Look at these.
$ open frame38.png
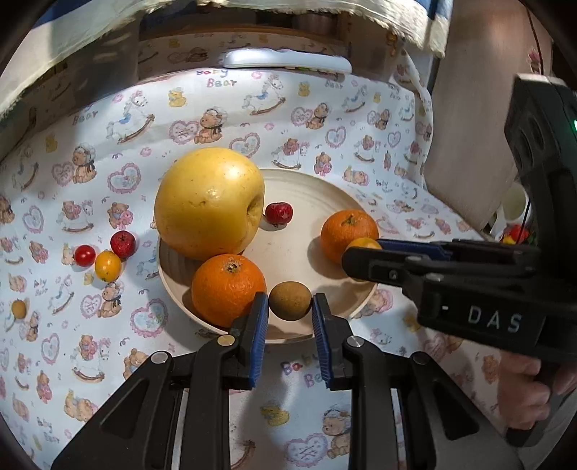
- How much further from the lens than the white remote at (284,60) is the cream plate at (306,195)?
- That's about 8.3 centimeters.
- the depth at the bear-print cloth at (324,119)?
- I'd say 24.7 centimeters.
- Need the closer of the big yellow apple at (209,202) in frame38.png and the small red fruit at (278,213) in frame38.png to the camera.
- The big yellow apple, it seems.
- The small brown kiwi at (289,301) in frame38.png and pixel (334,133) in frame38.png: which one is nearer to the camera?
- The small brown kiwi at (289,301) in frame38.png is in front.
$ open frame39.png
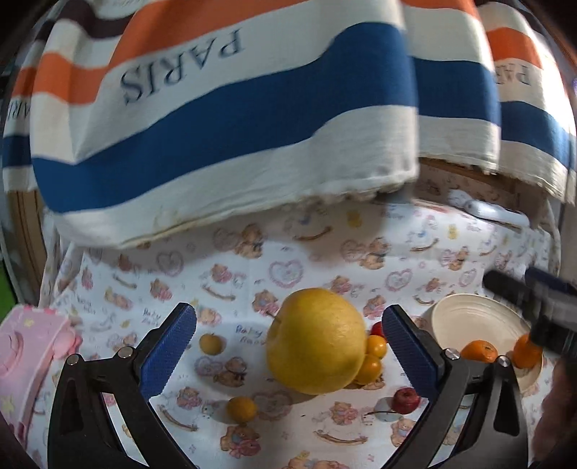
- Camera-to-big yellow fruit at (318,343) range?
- About 13.3 centimeters.
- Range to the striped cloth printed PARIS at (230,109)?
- I'd estimate 14.5 centimeters.
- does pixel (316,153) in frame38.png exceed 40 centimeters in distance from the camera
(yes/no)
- No.
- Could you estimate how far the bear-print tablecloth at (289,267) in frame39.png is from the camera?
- 23.2 centimeters.
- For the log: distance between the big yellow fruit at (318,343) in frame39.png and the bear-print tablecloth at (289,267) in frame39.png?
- roughly 10.8 centimeters
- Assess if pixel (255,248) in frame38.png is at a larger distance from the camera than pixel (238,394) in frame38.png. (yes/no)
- Yes.
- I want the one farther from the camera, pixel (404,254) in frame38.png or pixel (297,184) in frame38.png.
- The more distant is pixel (297,184) in frame38.png.
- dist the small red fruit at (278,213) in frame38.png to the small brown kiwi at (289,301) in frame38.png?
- About 10.7 centimeters.
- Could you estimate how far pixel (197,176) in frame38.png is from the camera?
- Somewhere near 12.7 centimeters.
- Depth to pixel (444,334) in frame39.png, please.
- 19.7 centimeters, roughly.
